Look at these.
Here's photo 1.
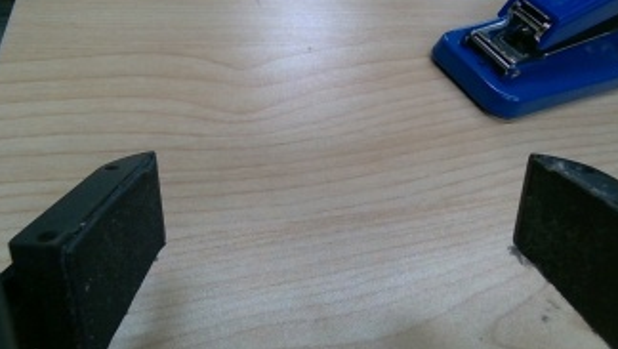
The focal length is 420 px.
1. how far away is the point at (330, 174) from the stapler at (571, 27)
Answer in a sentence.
A straight line from the stapler at (571, 27) to the point at (330, 174) would be 113 millimeters long.
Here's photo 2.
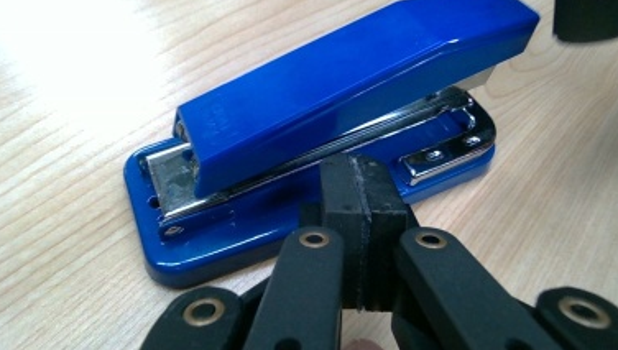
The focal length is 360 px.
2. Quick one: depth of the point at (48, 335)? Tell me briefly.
The point at (48, 335) is at a depth of 95 millimeters.
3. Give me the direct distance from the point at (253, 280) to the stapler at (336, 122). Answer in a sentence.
The real-world distance between the point at (253, 280) and the stapler at (336, 122) is approximately 54 millimeters.
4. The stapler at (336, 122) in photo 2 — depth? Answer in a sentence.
In camera coordinates, the stapler at (336, 122) in photo 2 has a depth of 96 millimeters.
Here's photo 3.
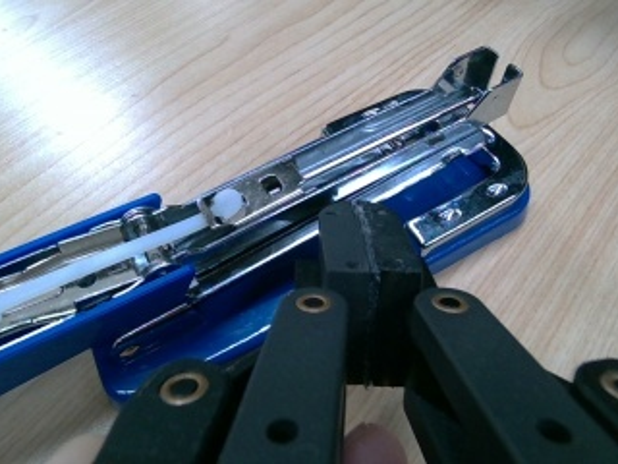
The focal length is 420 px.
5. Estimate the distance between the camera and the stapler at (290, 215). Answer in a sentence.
From the viewpoint of this photo, the stapler at (290, 215) is 104 millimeters away.
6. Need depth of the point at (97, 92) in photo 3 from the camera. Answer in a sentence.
The point at (97, 92) in photo 3 has a depth from the camera of 176 millimeters.
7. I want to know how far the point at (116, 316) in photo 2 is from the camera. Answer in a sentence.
The point at (116, 316) in photo 2 lies at roughly 100 millimeters from the camera.
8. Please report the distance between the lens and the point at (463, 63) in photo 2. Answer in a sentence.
The estimated depth of the point at (463, 63) in photo 2 from the camera is 102 millimeters.
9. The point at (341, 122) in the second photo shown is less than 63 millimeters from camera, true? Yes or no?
no
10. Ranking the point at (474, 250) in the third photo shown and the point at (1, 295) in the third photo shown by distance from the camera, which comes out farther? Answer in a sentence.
From the camera's viewpoint, the farther of the point at (474, 250) in the third photo shown and the point at (1, 295) in the third photo shown is the point at (474, 250) in the third photo shown.
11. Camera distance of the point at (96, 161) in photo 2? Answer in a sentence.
The distance from the camera to the point at (96, 161) in photo 2 is 129 millimeters.
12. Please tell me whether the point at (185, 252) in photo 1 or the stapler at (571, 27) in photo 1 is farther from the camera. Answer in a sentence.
Measured from the camera, the farther of the point at (185, 252) in photo 1 and the stapler at (571, 27) in photo 1 is the stapler at (571, 27) in photo 1.
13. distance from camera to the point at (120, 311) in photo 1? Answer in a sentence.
The scene depth at the point at (120, 311) in photo 1 is 79 millimeters.
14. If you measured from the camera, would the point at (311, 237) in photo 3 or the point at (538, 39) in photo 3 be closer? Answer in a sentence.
Comparing the point at (311, 237) in photo 3 with the point at (538, 39) in photo 3, the nearer to the camera is the point at (311, 237) in photo 3.
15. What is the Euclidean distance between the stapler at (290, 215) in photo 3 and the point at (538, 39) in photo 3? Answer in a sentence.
Measured point to point, the stapler at (290, 215) in photo 3 and the point at (538, 39) in photo 3 are 160 millimeters apart.
